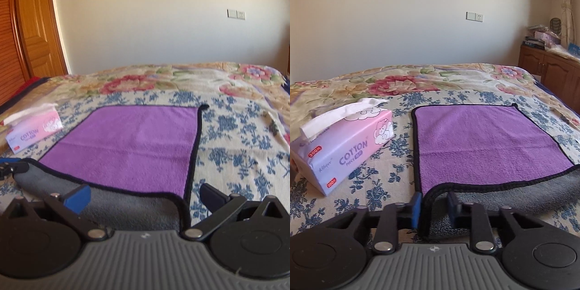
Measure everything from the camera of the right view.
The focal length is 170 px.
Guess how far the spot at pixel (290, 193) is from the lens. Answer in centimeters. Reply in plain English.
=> Relative to the camera, the spot at pixel (290, 193) sits at a depth of 17.5 cm.
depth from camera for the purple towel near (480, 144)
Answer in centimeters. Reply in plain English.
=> The depth of the purple towel near (480, 144) is 27.9 cm.
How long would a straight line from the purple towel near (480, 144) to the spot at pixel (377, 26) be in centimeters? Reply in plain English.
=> The spot at pixel (377, 26) lies at a distance from the purple towel near (480, 144) of about 152.4 cm.
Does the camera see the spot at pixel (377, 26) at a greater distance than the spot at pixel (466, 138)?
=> Yep.
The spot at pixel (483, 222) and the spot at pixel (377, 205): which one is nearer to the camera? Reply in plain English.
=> Between the spot at pixel (483, 222) and the spot at pixel (377, 205), the lens is nearest to the spot at pixel (483, 222).
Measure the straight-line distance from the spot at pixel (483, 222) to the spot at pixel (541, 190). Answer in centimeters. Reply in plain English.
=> The spot at pixel (483, 222) and the spot at pixel (541, 190) are 15.2 cm apart.
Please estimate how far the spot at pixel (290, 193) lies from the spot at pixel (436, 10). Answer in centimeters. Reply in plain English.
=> The spot at pixel (290, 193) and the spot at pixel (436, 10) are 167.3 cm apart.
